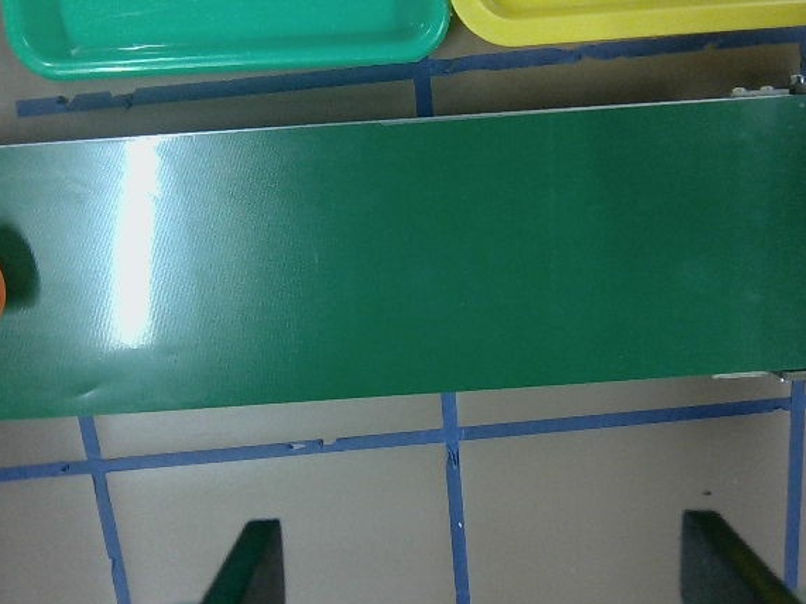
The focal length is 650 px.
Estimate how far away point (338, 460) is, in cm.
45.2
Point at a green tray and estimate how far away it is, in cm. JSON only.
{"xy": [98, 14], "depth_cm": 38.6}
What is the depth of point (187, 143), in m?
0.34
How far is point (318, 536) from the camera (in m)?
0.46
